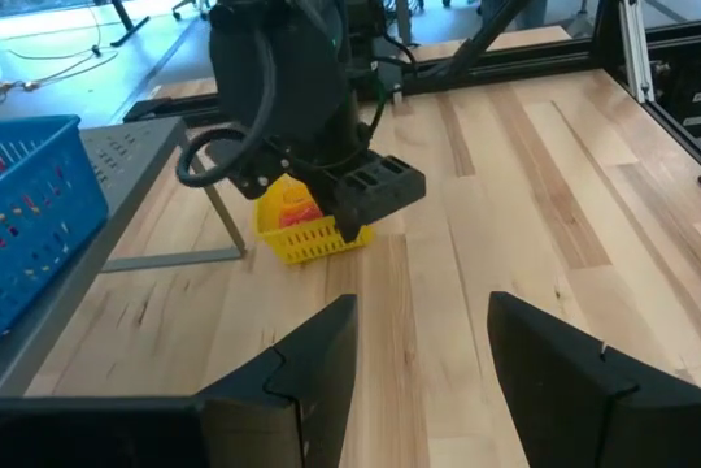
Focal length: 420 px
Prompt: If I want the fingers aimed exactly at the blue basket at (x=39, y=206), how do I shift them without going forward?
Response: 18.1cm to the left / 0.1cm up

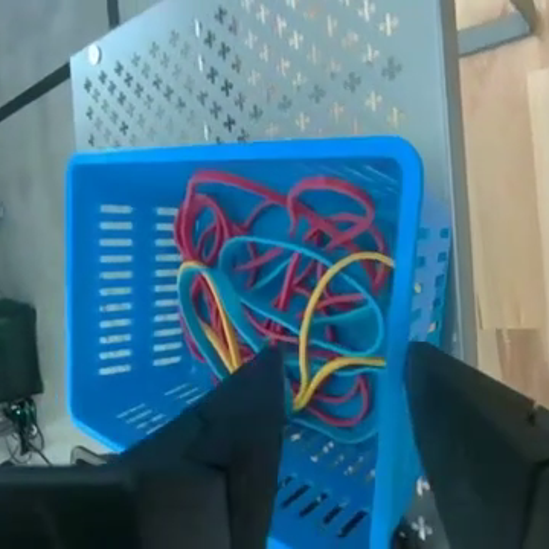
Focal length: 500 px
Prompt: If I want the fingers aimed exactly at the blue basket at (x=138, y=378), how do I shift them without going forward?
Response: 8.5cm to the left / 6.1cm down

